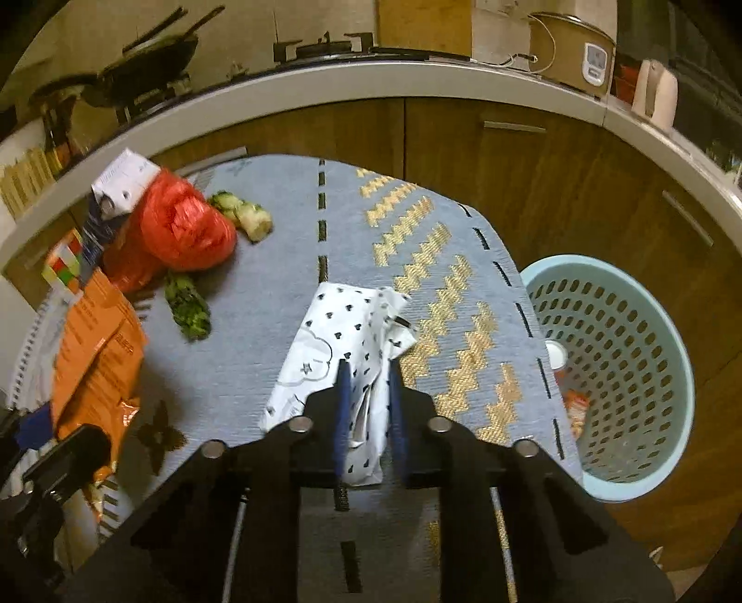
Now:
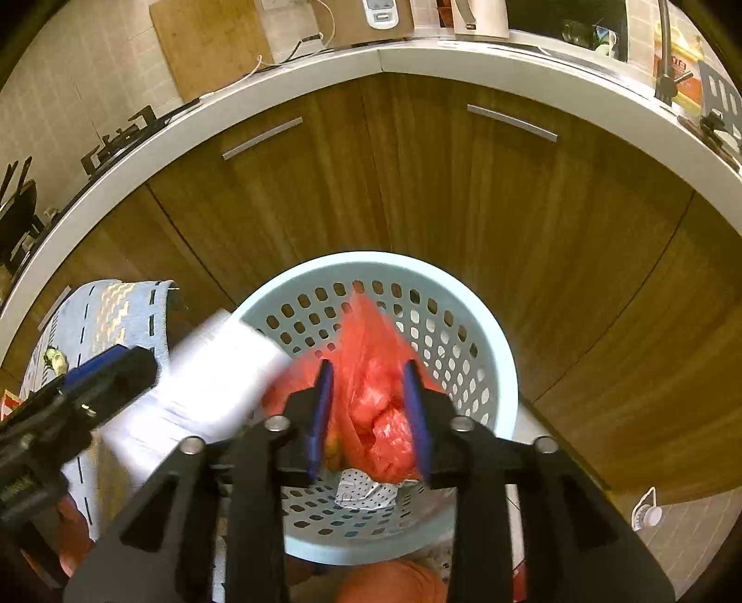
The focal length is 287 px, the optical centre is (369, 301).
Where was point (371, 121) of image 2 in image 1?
[576, 159]
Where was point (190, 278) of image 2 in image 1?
hidden
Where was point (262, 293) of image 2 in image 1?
[547, 263]
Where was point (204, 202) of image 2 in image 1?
[442, 150]
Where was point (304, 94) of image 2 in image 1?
[552, 111]
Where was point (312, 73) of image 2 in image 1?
[565, 99]
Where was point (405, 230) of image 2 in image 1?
hidden
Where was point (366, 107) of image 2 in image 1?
[579, 146]
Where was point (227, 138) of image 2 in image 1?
[490, 108]
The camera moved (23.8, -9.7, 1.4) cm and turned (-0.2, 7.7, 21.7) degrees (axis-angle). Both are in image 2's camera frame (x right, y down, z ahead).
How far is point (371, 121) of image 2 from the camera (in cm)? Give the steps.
In image 1: (576, 159)
Lens distortion: too large to triangulate
Depth by eye ≈ 47.3 cm
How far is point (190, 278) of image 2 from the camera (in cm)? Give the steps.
In image 1: hidden, so can't triangulate
Depth by eye ≈ 46.0 cm
